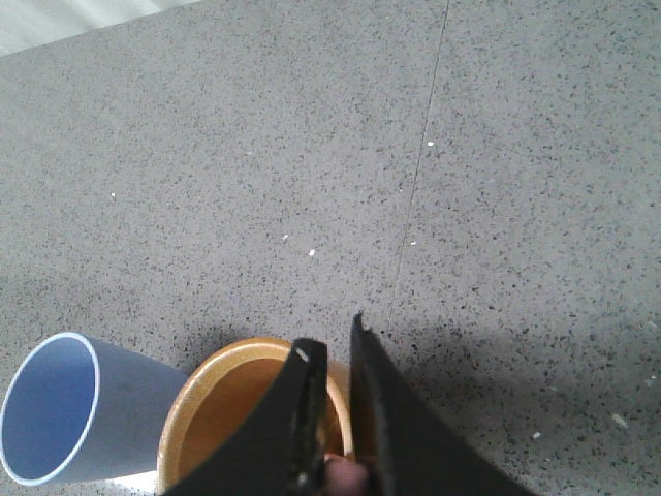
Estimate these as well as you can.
Which is farther from the spot the photo was taken from, the point at <102, 223> or the point at <477, 269>? the point at <102, 223>
Okay, the point at <238, 180> versus the point at <142, 105>: which one's closer to the camera? the point at <238, 180>
Give me the depth of the point at <351, 251>. 35.0 cm
Which has more distance from the camera: the point at <278, 154> or the point at <216, 365>? the point at <278, 154>
